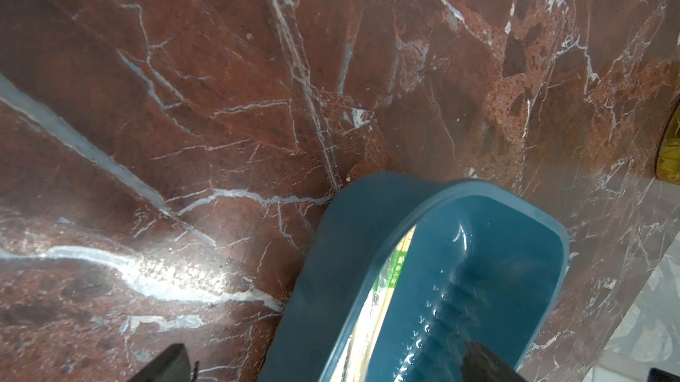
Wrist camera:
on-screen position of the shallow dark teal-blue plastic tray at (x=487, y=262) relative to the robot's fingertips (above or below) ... above
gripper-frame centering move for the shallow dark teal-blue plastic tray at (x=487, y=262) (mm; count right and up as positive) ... +125, -48
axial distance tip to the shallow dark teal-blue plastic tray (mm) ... 108
